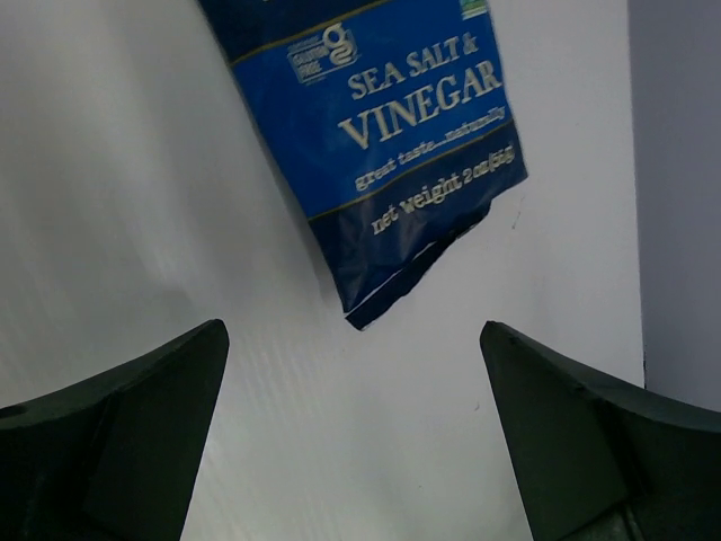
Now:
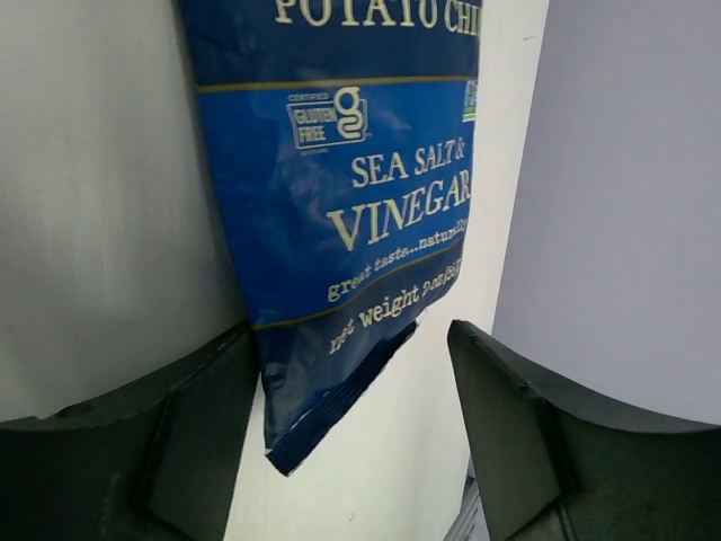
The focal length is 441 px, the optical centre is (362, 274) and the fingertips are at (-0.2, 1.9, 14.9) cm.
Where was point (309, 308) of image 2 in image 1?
[344, 198]
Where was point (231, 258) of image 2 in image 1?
[283, 174]
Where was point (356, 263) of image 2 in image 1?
[374, 158]
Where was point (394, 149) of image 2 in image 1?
[386, 60]
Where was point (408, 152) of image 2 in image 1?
[399, 60]
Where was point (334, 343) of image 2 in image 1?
[375, 225]
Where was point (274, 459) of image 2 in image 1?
[353, 320]
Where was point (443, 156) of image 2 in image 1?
[444, 54]
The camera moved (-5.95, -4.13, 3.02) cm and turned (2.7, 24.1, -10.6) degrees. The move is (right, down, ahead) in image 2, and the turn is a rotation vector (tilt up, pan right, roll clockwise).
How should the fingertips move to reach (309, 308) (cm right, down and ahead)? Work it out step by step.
Same point in image 1: (344, 198)
Lens distortion: small
With the camera's turn undone = (344, 198) rotated by (-2.7, -24.1, 10.6) degrees = (160, 192)
Parallax in x = 160 - 309 = -149 px
Pixels from centre = 160 - 362 = -202 px
Depth = (focal length * move right - pixels from centre * move ahead) / parallax = (441 * (-5.95) - (-202) * 3.02) / (-149) = (-2623.95 - (-610.04)) / (-149) = -2013.91 / (-149) = 13.5 cm
Right of the camera = (x - centre x) * depth / focal length = (309 - 362) * 13.5 / 441 = -1.6 cm
Down from the camera = (y - centre y) * depth / focal length = (308 - 274) * 13.5 / 441 = 1.0 cm
From the fingertips = (right, down, depth) - fingertips = (-1.6, 1.0, 13.5) - (-0.2, 1.9, 14.9) = (-1.4, -0.9, -1.4) cm
If I closed now, would that point be between the fingertips? maybe
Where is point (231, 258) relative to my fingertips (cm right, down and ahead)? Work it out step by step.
Same point in image 1: (283, 174)
Lens distortion: small
With the camera's turn undone = (283, 174) rotated by (-2.7, -24.1, 10.6) degrees = (89, 146)
Parallax in x = 89 - 231 = -142 px
Pixels from centre = 89 - 362 = -273 px
Depth = (focal length * move right - pixels from centre * move ahead) / parallax = (441 * (-5.95) - (-273) * 3.02) / (-142) = (-2623.95 - (-824.46)) / (-142) = -1799.49 / (-142) = 12.7 cm
Right of the camera = (x - centre x) * depth / focal length = (231 - 362) * 12.7 / 441 = -3.8 cm
Down from the camera = (y - centre y) * depth / focal length = (258 - 274) * 12.7 / 441 = -0.5 cm
From the fingertips = (right, down, depth) - fingertips = (-3.8, -0.5, 12.7) - (-0.2, 1.9, 14.9) = (-3.6, -2.4, -2.2) cm
If I closed now, would that point be between the fingertips? no
